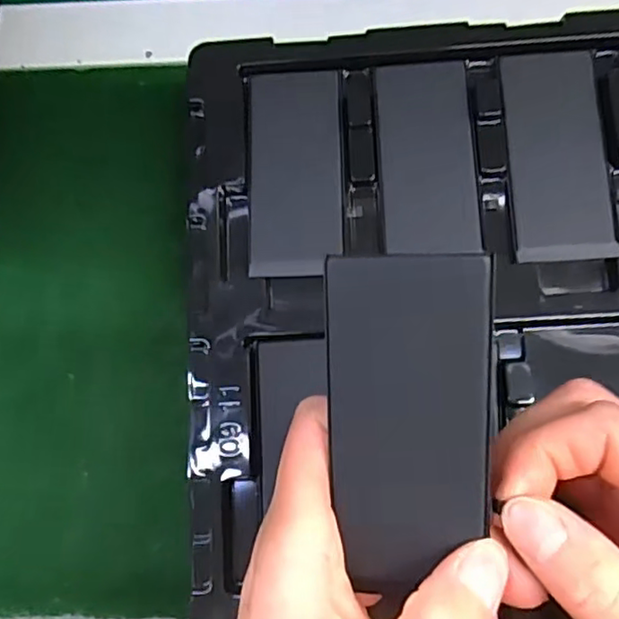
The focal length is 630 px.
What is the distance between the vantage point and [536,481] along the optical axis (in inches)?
6.88

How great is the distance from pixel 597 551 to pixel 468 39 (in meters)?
0.232

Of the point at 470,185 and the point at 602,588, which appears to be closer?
the point at 602,588

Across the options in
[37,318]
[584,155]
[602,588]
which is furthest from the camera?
[37,318]

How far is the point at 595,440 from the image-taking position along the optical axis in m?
0.171

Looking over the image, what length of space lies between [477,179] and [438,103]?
0.135ft

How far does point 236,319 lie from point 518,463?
5.49 inches

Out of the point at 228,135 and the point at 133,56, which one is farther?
the point at 133,56

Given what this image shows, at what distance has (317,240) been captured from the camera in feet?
0.927

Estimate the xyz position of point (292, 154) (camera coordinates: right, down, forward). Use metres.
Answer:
(-0.008, -0.072, 0.292)

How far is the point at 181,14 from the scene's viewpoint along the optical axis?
14.12 inches

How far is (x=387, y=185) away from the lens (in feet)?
0.942

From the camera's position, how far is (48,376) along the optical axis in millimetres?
328

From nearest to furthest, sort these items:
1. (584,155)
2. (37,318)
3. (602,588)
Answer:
(602,588) < (584,155) < (37,318)

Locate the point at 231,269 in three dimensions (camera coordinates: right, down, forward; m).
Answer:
(-0.035, -0.018, 0.281)

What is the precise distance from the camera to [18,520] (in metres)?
0.315

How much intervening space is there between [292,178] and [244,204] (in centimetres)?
2.5

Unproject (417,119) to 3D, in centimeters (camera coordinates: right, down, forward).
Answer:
(5.0, -8.8, 29.1)

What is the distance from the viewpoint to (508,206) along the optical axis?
0.282 metres

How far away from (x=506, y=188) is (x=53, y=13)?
27.8 cm

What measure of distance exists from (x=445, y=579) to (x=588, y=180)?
0.195 metres

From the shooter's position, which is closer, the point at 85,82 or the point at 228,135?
the point at 228,135

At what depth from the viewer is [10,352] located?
1.099 feet
